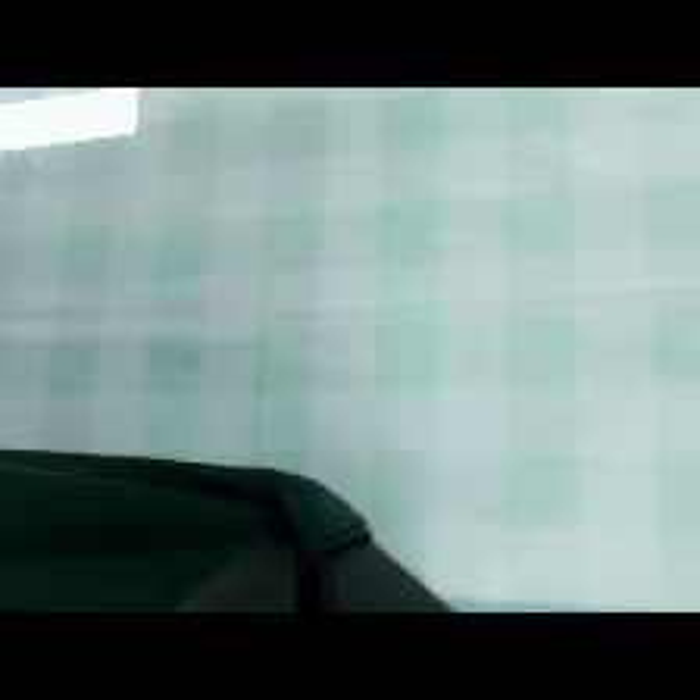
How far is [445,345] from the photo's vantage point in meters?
0.41

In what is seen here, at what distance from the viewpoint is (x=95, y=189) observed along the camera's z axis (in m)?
0.50

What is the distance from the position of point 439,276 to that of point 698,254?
0.14 m

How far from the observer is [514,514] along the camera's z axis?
1.259 feet

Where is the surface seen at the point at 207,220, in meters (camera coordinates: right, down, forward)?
(-0.063, -0.110, 0.466)

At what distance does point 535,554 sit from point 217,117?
0.34 metres

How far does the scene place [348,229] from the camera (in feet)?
1.44

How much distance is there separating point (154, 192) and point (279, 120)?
96 mm

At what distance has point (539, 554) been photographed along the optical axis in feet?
1.24

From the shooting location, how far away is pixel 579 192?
1.330 ft

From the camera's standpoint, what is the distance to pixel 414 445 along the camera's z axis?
40.4 cm

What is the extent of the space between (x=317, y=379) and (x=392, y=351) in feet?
0.15

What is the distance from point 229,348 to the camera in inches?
17.50

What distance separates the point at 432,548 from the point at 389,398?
87 mm

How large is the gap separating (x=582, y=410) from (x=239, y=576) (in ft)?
0.94

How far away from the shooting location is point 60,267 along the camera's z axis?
19.34 inches

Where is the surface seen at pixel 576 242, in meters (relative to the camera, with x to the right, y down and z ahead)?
(0.152, -0.082, 0.400)

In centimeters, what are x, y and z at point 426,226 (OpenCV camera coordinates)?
(7.3, -9.6, 42.5)
